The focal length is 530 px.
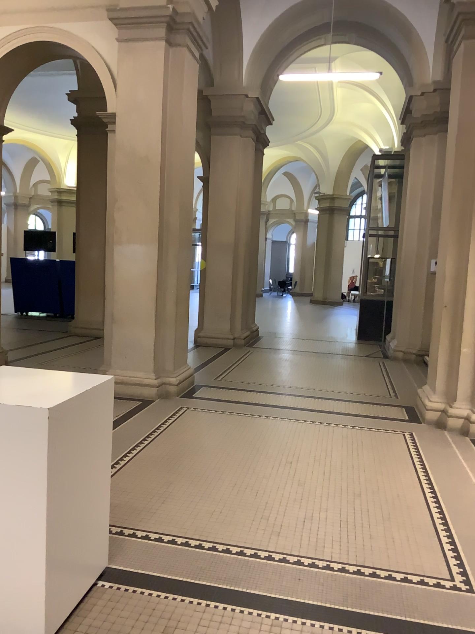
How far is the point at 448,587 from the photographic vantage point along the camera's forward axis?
265 centimetres

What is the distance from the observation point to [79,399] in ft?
7.44

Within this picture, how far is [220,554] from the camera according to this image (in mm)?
2834

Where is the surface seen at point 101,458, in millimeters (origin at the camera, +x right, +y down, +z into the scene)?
(-640, 701, 2498)

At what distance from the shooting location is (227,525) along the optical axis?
10.3 ft

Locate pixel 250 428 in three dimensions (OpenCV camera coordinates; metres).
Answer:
(0.13, 1.11, 4.97)

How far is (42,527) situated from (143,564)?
2.86ft

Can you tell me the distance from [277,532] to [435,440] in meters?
2.35

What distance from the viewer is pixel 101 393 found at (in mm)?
2492

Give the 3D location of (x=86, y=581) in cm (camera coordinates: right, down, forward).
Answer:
(-70, 127, 246)

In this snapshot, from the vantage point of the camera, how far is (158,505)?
335 centimetres

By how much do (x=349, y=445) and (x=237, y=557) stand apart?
2.06m

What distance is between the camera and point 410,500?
3.62 m

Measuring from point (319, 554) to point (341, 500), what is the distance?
2.41 ft

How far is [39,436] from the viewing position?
79.1 inches

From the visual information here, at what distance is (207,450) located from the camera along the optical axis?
4.36 meters
